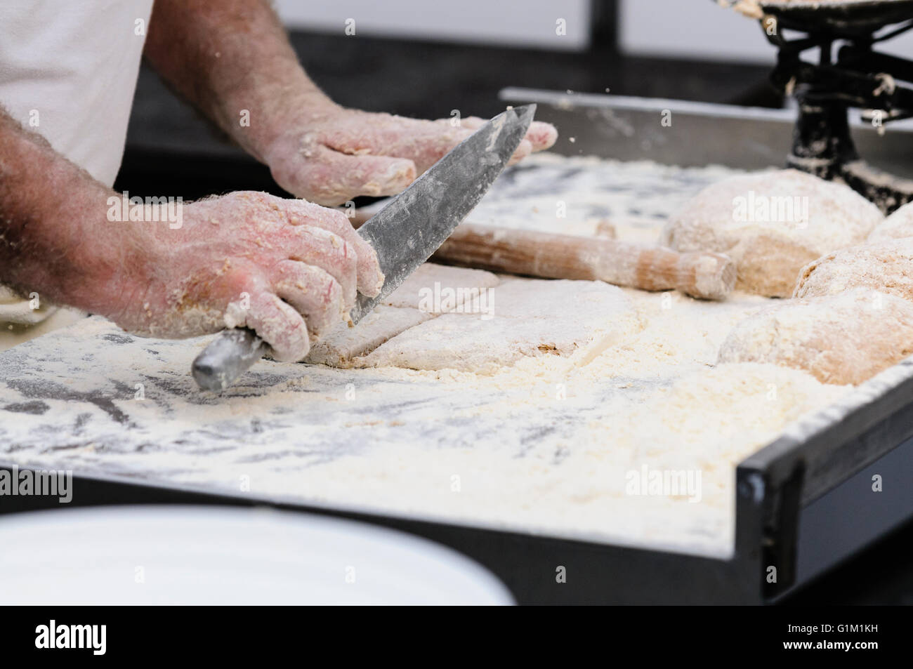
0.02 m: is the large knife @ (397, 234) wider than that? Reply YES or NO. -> YES
